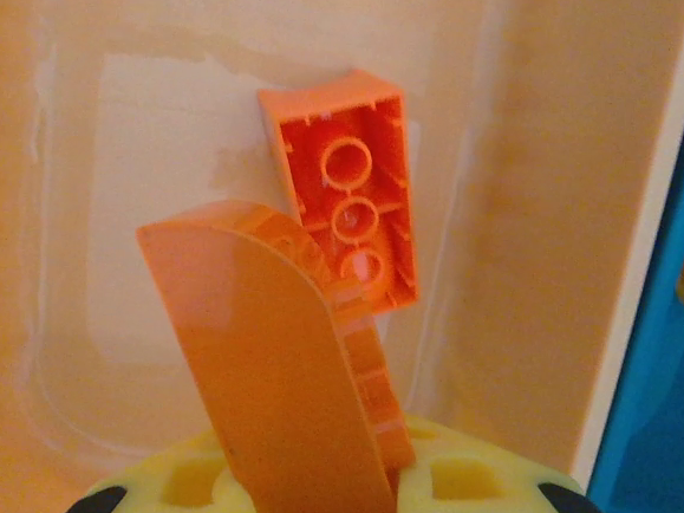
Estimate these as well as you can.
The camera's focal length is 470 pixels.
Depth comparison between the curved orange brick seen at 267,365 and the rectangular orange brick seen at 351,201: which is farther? The rectangular orange brick is more distant.
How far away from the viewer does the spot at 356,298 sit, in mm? About 63 mm from the camera.
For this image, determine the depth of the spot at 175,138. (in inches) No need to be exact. Its depth is about 5 in.
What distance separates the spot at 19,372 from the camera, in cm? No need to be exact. The depth is 14 cm.
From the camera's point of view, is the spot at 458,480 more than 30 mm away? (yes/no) Yes
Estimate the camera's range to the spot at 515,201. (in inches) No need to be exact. About 5 in from the camera.
